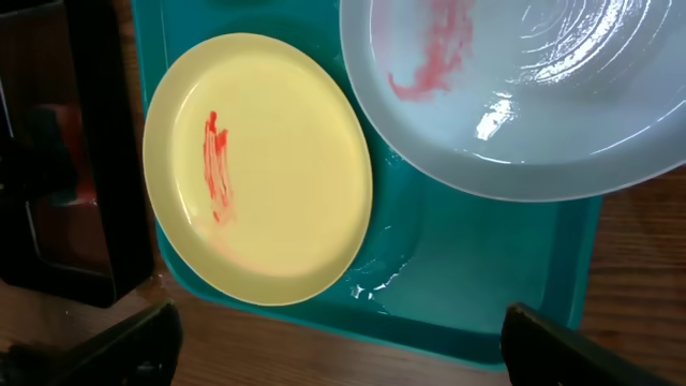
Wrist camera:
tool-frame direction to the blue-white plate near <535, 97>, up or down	up
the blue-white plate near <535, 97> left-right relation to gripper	right
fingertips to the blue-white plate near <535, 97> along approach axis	0.12 meters
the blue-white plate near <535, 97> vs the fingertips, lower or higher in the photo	higher
